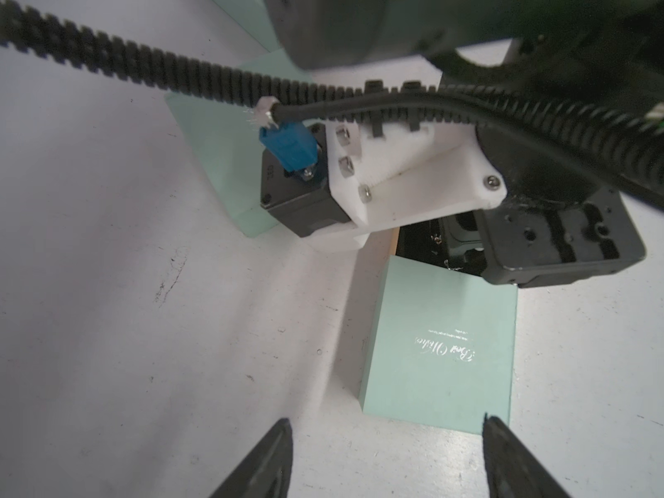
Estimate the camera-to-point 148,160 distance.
Approximately 21.7 cm.

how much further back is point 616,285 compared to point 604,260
Estimated 11.9 cm.

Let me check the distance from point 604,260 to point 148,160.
Around 26.8 cm, point to point.

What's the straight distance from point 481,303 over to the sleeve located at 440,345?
Straight line: 3.8 cm.

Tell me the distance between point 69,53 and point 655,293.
About 37.7 cm.

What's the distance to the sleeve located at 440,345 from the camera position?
The depth is 16.4 cm.

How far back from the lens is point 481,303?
Close to 17.1 cm.

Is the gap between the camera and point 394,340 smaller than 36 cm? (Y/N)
Y

